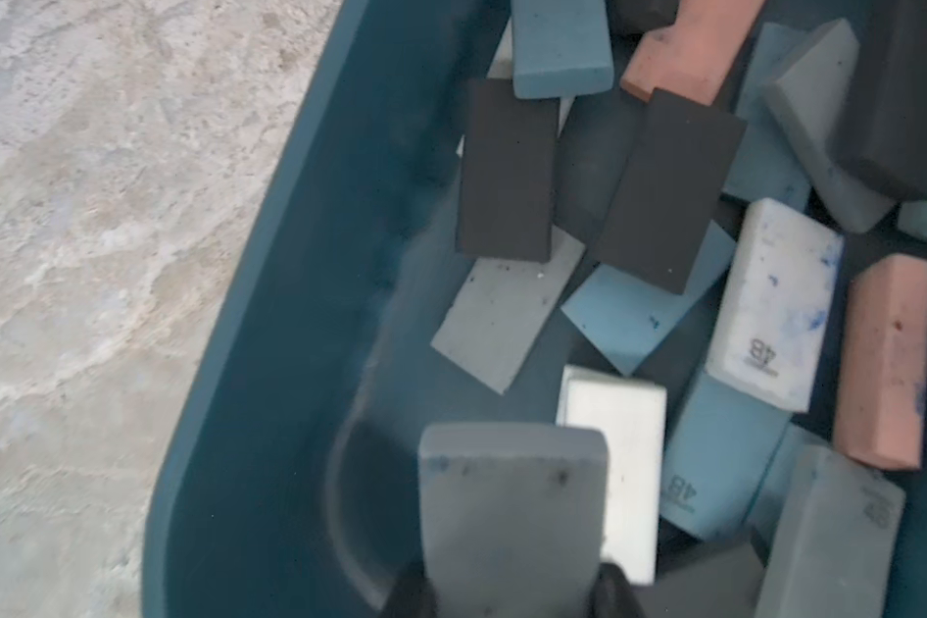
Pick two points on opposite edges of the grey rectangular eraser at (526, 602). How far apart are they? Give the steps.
True span ≈ 2.0 cm
Edge pixels: (436, 602), (588, 602)
Span in pixels = 588 − 436 = 152 px
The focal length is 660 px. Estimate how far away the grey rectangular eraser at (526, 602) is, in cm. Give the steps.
Distance from the camera = focal length × true span ÷ span in pixels = 660 × 2.0 ÷ 152 = 8.7 cm
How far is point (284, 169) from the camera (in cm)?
13.6
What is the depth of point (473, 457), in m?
0.08
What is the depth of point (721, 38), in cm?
17.7
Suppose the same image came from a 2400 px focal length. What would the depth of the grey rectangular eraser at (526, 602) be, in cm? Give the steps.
Distance from the camera = focal length × true span ÷ span in pixels = 2400 × 2.0 ÷ 152 = 31.6 cm
